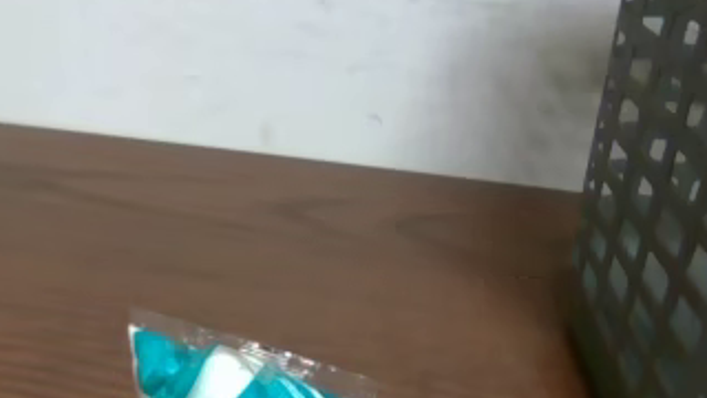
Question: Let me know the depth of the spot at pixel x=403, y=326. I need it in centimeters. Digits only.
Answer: 42.3

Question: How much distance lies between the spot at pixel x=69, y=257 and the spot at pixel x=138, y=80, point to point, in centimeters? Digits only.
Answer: 20.9

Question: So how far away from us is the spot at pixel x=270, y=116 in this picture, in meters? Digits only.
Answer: 0.606

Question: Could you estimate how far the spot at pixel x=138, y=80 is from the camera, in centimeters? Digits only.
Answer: 59.3

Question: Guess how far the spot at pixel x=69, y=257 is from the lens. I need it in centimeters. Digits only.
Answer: 43.3

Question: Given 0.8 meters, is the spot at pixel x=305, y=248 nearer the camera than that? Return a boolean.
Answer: True

